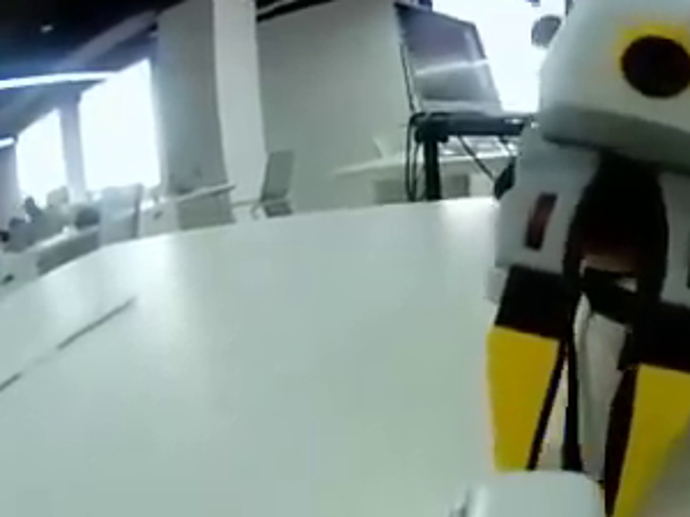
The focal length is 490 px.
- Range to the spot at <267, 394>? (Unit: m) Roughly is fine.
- 0.24 metres
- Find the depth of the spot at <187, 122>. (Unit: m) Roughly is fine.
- 4.34 metres
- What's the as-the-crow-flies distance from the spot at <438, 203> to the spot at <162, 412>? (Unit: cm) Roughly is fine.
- 62 centimetres
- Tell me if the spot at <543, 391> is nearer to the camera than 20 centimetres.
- Yes
